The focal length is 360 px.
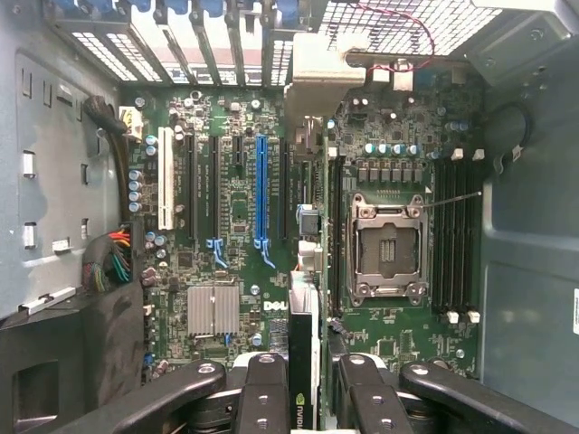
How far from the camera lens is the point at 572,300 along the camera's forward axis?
23.7 centimetres

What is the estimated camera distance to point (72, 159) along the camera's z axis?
233 millimetres

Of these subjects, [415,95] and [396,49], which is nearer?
[396,49]

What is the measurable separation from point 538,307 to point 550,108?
14.8 cm

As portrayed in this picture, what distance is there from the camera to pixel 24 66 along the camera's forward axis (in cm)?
18.6

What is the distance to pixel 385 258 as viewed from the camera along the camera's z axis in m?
0.325

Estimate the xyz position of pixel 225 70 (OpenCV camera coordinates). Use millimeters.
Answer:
(-49, -117, 277)

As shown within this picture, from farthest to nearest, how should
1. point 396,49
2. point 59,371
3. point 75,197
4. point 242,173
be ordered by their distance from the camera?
point 242,173 > point 396,49 > point 75,197 > point 59,371

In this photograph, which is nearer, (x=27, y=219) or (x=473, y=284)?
(x=27, y=219)

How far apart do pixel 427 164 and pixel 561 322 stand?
0.526 ft

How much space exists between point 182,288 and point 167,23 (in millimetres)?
208

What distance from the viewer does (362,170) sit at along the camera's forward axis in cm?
31.9

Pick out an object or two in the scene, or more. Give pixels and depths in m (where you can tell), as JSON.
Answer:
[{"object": "processor socket", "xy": [389, 248], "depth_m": 0.325}, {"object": "gpu", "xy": [304, 363]}]

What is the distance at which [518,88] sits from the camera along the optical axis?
0.274 m

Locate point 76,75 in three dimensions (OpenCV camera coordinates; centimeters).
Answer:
(-14.2, -9.7, 23.5)

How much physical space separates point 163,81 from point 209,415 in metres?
0.280

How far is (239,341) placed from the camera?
0.317 m

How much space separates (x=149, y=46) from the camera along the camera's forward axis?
23.3 cm
